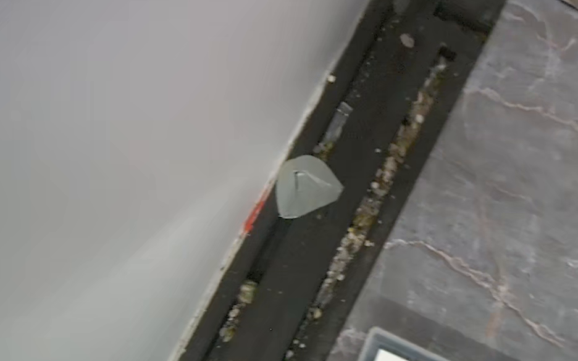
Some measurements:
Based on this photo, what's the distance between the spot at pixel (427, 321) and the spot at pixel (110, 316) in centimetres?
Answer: Looks like 11.2 cm.
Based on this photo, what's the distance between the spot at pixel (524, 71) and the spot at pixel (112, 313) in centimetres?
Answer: Looks like 17.8 cm.
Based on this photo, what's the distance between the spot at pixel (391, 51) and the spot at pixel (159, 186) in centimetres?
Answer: Looks like 13.7 cm.
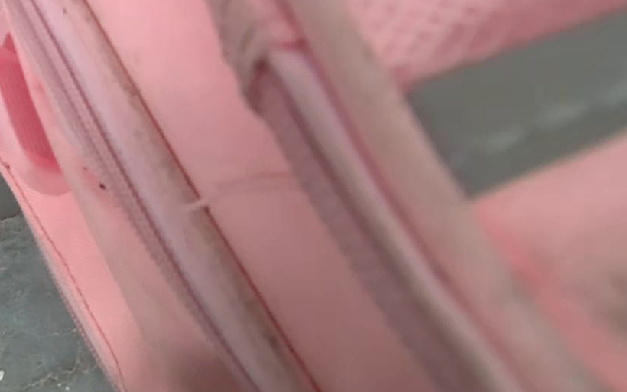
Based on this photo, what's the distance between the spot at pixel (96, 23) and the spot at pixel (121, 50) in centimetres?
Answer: Looks like 0.8 cm.
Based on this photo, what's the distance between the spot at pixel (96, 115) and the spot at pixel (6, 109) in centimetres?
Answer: Looks like 6.6 cm.
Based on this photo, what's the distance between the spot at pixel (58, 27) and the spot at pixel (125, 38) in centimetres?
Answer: Looks like 1.5 cm.
